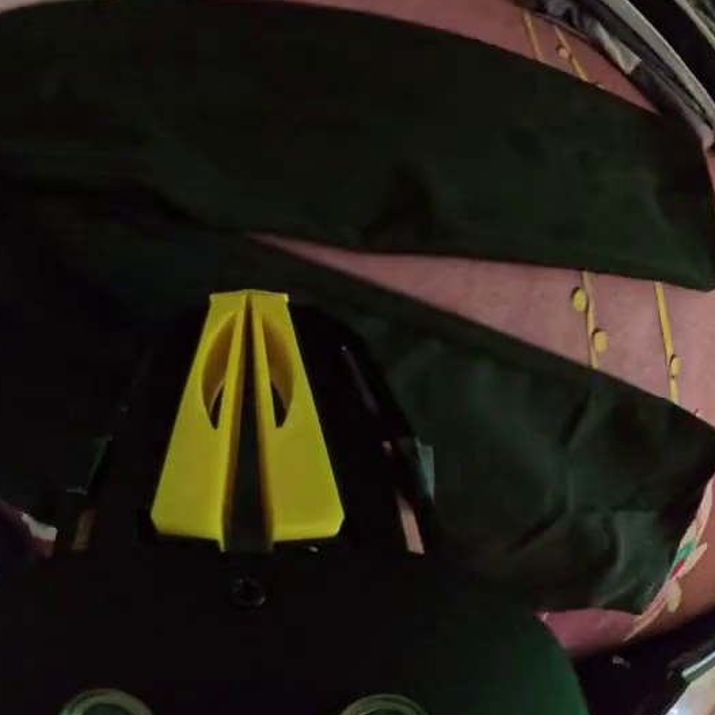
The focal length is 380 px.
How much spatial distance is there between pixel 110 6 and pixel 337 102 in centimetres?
31.7

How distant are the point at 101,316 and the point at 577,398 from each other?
404 millimetres

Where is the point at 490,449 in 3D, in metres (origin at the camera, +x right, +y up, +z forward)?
(0.107, -0.073, 0.299)

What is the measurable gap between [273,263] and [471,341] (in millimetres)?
163

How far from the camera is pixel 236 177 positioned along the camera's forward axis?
0.874ft

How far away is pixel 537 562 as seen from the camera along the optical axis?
315 millimetres

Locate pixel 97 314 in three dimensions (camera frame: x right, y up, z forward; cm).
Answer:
(-19.6, 2.9, 24.1)

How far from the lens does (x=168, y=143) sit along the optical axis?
254mm

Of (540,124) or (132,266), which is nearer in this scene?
(132,266)

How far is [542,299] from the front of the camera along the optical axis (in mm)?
328

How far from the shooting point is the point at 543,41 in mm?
359

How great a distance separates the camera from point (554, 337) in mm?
329

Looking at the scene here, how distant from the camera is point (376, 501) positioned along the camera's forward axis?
70 mm

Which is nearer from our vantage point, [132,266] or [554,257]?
[132,266]

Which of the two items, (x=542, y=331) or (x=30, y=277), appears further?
(x=542, y=331)

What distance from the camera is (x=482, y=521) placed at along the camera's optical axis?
298mm

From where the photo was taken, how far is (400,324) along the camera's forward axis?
0.286 meters

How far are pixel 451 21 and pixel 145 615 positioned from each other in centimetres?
52.6

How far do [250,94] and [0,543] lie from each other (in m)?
0.491

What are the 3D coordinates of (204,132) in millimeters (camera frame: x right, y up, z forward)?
(-120, 188, 262)

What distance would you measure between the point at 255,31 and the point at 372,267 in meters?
0.265
